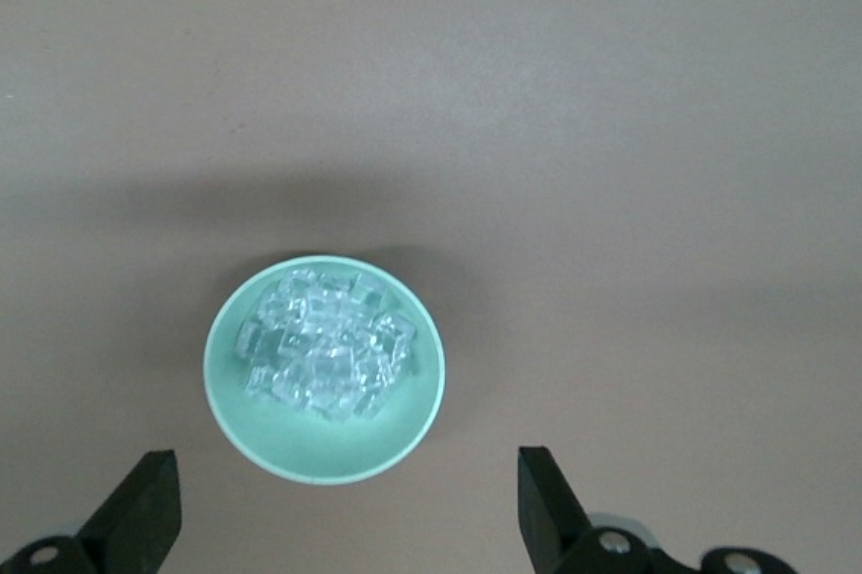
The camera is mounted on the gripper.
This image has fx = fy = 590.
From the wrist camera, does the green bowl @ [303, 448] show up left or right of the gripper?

Left.

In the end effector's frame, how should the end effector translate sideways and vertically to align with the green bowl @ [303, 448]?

Left 1.5in; down 3.3in.

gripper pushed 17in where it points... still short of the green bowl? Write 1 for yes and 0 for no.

0

